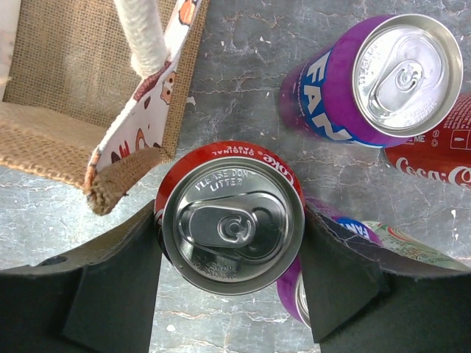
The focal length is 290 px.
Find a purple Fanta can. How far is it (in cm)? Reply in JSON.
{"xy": [381, 87], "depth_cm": 13.0}
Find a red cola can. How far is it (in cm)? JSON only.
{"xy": [229, 207], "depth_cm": 11.3}
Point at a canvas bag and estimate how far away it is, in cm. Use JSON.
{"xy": [66, 51], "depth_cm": 21.2}
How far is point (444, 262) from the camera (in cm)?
17.1
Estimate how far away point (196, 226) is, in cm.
11.3
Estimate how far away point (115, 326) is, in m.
0.08
